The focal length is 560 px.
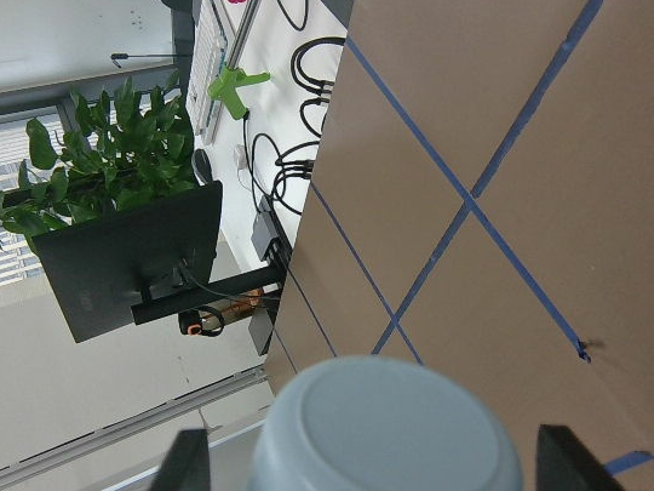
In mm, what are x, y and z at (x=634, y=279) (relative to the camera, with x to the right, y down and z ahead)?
(209, 23, 384)

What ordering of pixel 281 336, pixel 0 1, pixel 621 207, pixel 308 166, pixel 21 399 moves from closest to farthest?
pixel 621 207 → pixel 308 166 → pixel 281 336 → pixel 21 399 → pixel 0 1

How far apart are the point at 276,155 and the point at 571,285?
2.487ft

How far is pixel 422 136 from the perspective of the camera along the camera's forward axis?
54.6cm

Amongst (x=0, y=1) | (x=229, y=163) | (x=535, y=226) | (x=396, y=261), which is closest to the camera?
(x=535, y=226)

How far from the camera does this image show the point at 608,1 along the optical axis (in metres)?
0.340

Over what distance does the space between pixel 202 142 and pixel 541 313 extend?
1.196 metres

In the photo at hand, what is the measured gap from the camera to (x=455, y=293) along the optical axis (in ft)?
1.877

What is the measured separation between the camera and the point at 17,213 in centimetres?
276.3

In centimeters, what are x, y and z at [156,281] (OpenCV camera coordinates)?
(-34.8, 7.4, 115.5)

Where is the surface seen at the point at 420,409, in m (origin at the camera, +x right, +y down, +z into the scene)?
(0.021, 0.036, 0.124)

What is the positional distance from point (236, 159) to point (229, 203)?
0.765ft

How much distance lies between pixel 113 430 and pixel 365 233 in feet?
2.703

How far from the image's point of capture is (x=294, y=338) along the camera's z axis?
1.093 meters

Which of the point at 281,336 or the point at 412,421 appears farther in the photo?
the point at 281,336

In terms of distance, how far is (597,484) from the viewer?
116 millimetres

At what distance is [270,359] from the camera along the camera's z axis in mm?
1297

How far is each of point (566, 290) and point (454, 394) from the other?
0.349 m

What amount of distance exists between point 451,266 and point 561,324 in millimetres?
135

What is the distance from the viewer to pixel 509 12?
0.409 meters

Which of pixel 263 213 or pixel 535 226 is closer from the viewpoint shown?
pixel 535 226

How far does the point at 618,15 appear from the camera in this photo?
1.107 ft

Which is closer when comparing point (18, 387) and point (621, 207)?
point (621, 207)
